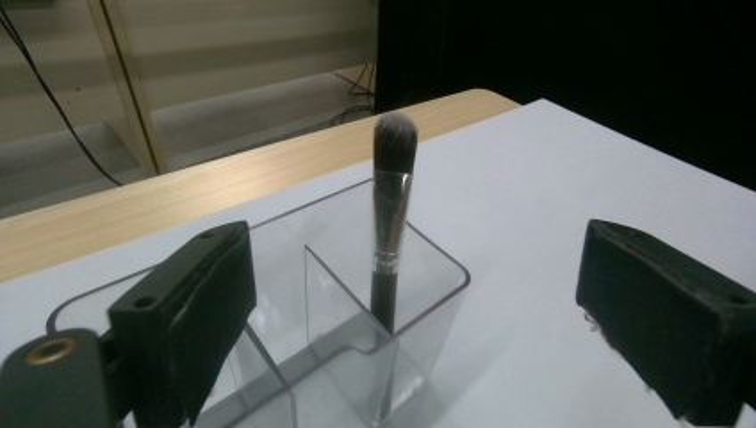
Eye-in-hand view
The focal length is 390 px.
the silver ferrule is the destination; in depth from the camera, the organiser at (318, 371) goes farther
Vertical direction of the organiser at (318, 371) from the silver ferrule in the frame: down
